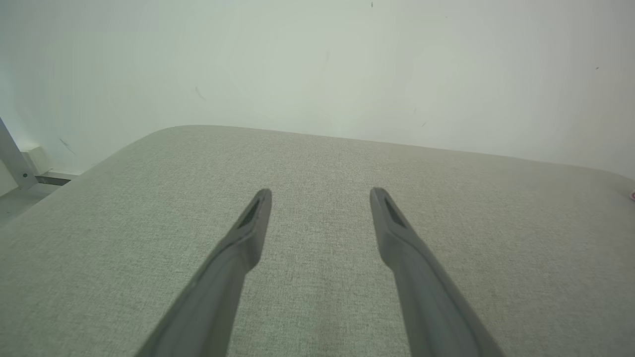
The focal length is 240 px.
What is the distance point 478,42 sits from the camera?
52.9cm

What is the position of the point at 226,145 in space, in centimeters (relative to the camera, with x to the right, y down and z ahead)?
(-15.2, -7.4, 40.0)

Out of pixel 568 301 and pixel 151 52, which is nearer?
pixel 568 301

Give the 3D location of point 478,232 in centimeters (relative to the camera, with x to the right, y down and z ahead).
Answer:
(17.9, 4.8, 26.3)

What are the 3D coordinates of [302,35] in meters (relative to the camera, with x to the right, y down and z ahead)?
(-0.036, -0.352, 0.540)

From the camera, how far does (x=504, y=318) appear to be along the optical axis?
19.2 cm

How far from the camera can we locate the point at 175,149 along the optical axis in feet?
1.243

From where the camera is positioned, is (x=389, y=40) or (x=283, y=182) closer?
(x=283, y=182)

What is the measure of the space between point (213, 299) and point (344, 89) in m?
0.611

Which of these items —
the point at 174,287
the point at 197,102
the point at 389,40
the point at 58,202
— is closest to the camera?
the point at 174,287

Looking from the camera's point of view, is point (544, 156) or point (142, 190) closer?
point (142, 190)

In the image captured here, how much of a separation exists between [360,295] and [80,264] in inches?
9.65

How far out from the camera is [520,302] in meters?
0.203

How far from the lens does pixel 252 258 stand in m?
0.086

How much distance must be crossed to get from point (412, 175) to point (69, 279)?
393mm

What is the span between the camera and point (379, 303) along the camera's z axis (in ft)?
0.639

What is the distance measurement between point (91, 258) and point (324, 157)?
0.980 feet

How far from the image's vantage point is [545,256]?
0.243m

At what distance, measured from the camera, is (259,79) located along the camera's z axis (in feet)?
1.945

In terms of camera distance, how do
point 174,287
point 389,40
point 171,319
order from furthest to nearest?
point 389,40 → point 174,287 → point 171,319

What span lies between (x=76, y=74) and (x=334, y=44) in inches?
27.01

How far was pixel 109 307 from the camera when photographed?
174mm

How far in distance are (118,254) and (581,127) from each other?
3.301ft
